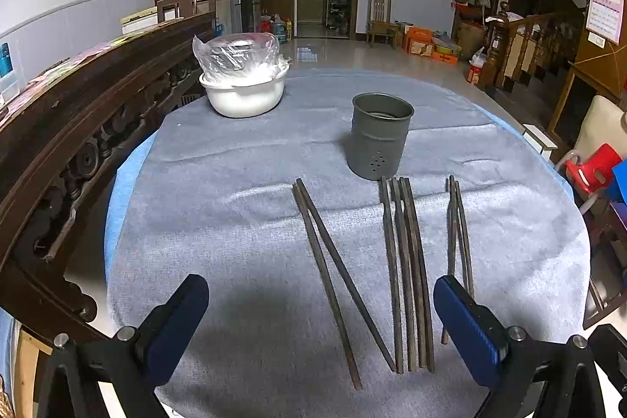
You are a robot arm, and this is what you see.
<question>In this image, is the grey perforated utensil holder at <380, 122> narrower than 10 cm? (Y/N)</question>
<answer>Y</answer>
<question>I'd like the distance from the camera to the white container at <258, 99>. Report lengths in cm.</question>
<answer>46.0 cm</answer>
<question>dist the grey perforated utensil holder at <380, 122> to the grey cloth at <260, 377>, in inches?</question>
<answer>11.6 in</answer>
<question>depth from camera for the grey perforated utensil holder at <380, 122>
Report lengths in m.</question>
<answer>0.299 m</answer>
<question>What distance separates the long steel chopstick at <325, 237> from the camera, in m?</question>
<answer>0.292 m</answer>
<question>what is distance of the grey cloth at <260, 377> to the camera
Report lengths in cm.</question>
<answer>18.1 cm</answer>
